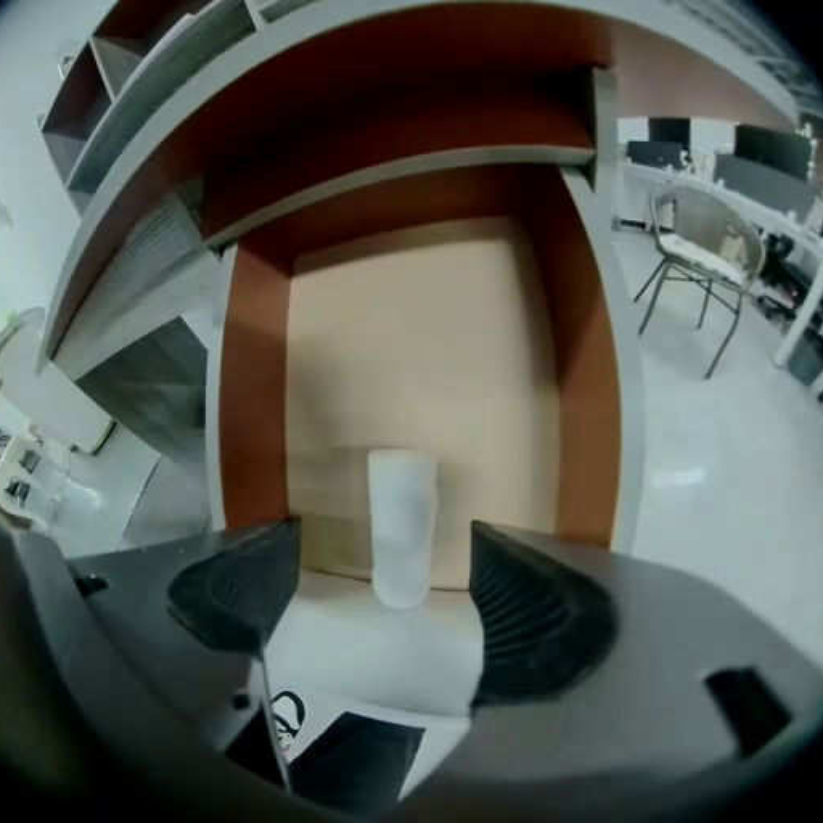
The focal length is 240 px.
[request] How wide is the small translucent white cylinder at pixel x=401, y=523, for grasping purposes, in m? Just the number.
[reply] 0.029
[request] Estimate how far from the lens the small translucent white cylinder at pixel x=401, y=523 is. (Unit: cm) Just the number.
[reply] 9.8
